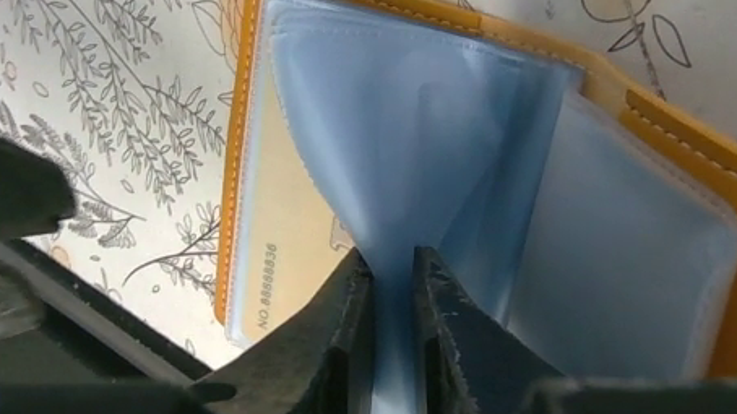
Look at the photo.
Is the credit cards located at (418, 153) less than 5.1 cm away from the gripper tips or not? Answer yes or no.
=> Yes
